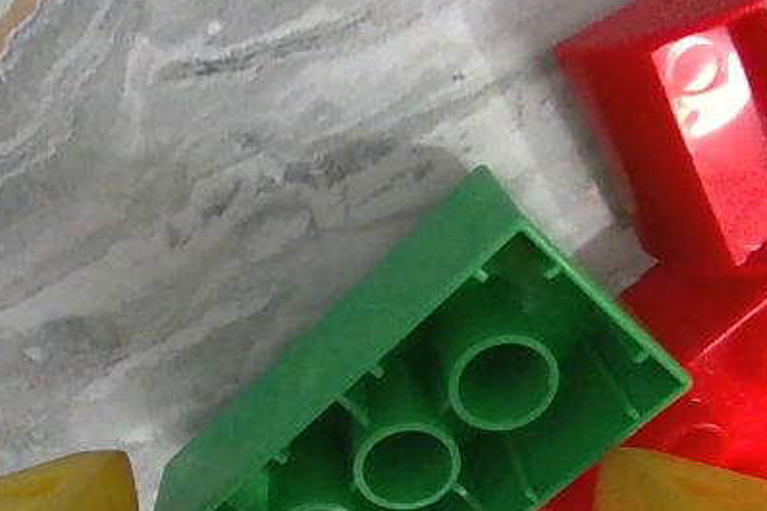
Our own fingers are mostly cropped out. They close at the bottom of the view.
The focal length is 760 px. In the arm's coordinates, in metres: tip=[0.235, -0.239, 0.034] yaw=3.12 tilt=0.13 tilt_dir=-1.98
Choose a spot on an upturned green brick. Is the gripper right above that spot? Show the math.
Upturned green brick: at (411, 446)
Where the gripper would land: (362, 484)
Error right in the image ≈ 0.006 m
Error up in the image ≈ 0.003 m
Image right, in the arm's axes = (cos(yaw), sin(yaw)) = (cos(3.12), sin(3.12)) = (-1.000, 0.022)
Image up, in the arm's axes = (-sin(yaw), cos(yaw)) = (-0.022, -1.000)
Move = error right × image right + error up × image up = 0.006 × (-1.000, 0.022) + 0.003 × (-0.022, -1.000) = (-0.006, -0.003) m
New position = tip + move = (0.235, -0.239) + (-0.006, -0.003) = (0.229, -0.242) m
Length of the move = √((-0.006)² + (-0.003)²) = 0.007 m
Lined up (within 0.02 m)? 0.007 < 0.02, so yes
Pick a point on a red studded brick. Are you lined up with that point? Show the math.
Red studded brick: at (729, 409)
Where the gripper would land: (362, 484)
Error right in the image ≈ 0.050 m
Error up in the image ≈ 0.004 m
Image right, in the arm's axes = (cos(yaw), sin(yaw)) = (cos(3.12), sin(3.12)) = (-1.000, 0.022)
Image up, in the arm's axes = (-sin(yaw), cos(yaw)) = (-0.022, -1.000)
Move = error right × image right + error up × image up = 0.050 × (-1.000, 0.022) + 0.004 × (-0.022, -1.000) = (-0.050, -0.003) m
New position = tip + move = (0.235, -0.239) + (-0.050, -0.003) = (0.185, -0.242) m
Length of the move = √((-0.050)² + (-0.003)²) = 0.050 m
Lined up (within 0.02 m)? 0.050 ≥ 0.02, so no
